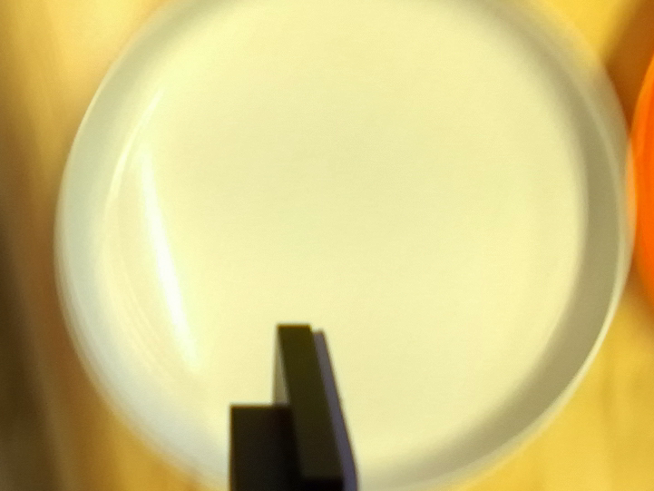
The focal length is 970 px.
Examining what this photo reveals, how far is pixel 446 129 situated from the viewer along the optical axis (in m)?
0.44

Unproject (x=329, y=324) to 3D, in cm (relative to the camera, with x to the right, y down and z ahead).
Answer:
(0.1, 3.8, 46.7)

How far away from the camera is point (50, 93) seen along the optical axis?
446 millimetres

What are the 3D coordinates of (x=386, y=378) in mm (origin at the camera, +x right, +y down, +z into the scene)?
(28, 65, 472)

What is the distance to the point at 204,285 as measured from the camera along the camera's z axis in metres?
0.46

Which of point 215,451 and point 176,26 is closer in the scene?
point 176,26

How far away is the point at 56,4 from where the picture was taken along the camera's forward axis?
436 mm

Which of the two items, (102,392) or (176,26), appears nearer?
(176,26)

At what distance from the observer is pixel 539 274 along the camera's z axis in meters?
0.46

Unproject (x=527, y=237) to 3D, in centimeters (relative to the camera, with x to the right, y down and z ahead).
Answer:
(8.8, -0.2, 45.2)

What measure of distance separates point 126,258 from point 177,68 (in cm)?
9.2

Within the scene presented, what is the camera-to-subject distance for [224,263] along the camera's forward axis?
461mm

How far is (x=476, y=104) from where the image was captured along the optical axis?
43.9 cm

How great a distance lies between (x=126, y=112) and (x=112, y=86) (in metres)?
0.02

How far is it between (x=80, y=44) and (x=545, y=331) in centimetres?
25.0

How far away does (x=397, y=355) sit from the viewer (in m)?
0.47

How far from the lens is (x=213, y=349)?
0.47 metres

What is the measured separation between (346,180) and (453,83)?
6.1 cm

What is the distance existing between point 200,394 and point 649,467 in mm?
221

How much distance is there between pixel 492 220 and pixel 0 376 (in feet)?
0.84
